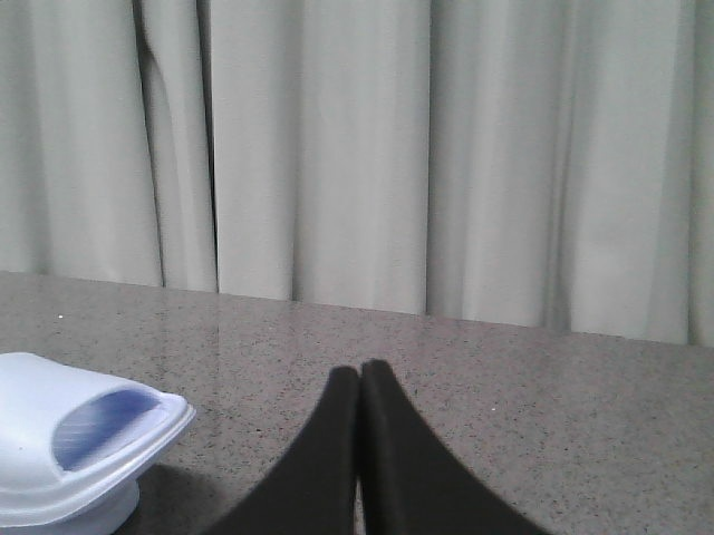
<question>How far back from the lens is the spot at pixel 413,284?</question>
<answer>approximately 65.0 cm</answer>
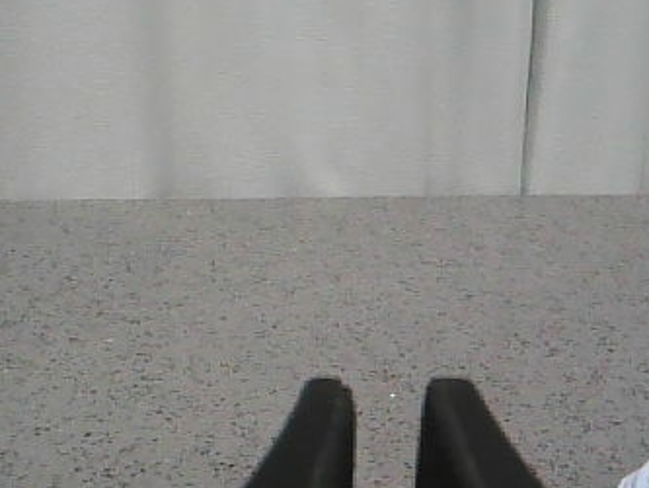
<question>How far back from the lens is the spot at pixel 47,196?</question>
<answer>approximately 61.0 cm</answer>
